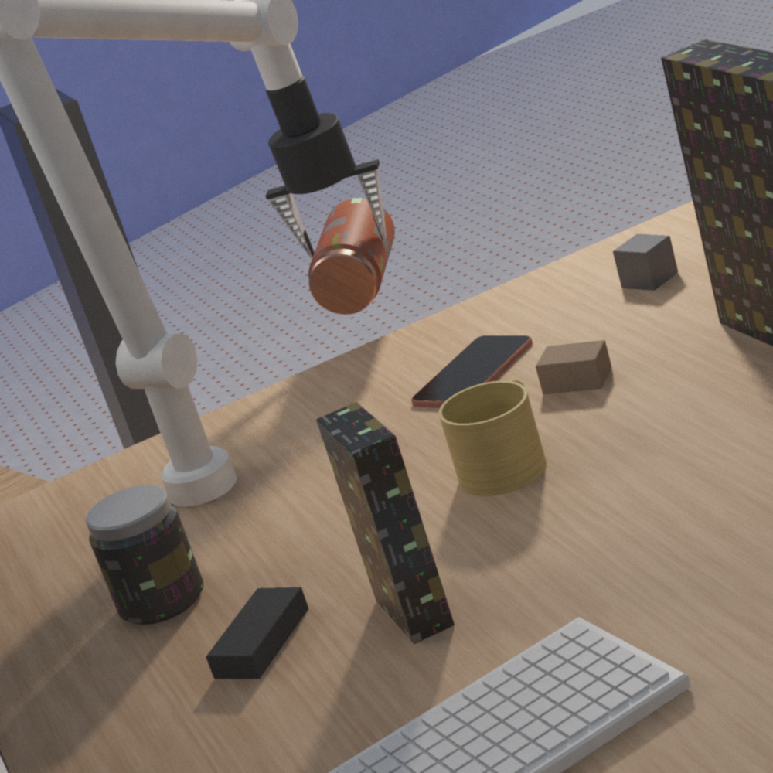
**Question:** What's the range from the camera to the box at pixel x=257, y=633?
**Answer:** Roughly 148 cm

**Question:** Depth-wise, which is further back, pixel x=764, y=229 or pixel x=491, y=691?
**Answer:** Pixel x=764, y=229

**Question:** Out of the jar at pixel x=350, y=258 and the mug at pixel x=494, y=442, which one is the farther away?
**Answer:** The jar

**Question:** Find out if pixel x=455, y=124 is farther than 400 cm from the camera
True or false?
**Answer:** True

